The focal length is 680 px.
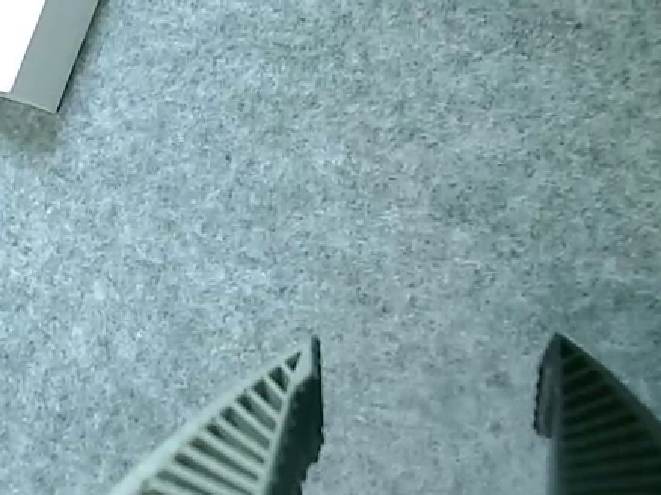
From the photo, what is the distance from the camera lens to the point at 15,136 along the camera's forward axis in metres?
0.278

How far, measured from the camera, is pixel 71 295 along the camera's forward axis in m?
0.252

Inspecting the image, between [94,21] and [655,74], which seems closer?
[655,74]

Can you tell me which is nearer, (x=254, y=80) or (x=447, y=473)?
(x=447, y=473)

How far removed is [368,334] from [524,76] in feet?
0.289

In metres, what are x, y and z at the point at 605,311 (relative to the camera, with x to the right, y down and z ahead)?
(0.072, 0.017, 0.174)

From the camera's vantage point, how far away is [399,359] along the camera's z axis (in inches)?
7.72

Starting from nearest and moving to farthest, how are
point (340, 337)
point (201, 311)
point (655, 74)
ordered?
point (655, 74)
point (340, 337)
point (201, 311)

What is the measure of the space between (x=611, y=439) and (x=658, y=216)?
0.097m

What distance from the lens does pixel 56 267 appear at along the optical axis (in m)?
0.257

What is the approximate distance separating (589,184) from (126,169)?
0.161 m

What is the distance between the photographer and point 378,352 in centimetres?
19.9

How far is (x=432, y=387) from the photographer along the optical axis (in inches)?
7.51

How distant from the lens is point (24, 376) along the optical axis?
25.4 centimetres

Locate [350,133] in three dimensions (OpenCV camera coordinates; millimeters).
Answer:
(6, -36, 215)

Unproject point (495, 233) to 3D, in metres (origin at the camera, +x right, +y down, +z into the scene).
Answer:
(0.047, -0.004, 0.190)

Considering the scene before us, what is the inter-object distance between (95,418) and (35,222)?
0.080 meters

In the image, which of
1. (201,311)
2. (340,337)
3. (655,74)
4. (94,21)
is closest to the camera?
(655,74)

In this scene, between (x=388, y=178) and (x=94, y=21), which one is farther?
(x=94, y=21)

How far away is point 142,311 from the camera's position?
23.7cm

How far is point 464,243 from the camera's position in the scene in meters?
0.193

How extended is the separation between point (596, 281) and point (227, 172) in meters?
0.124

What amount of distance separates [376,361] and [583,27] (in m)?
0.112
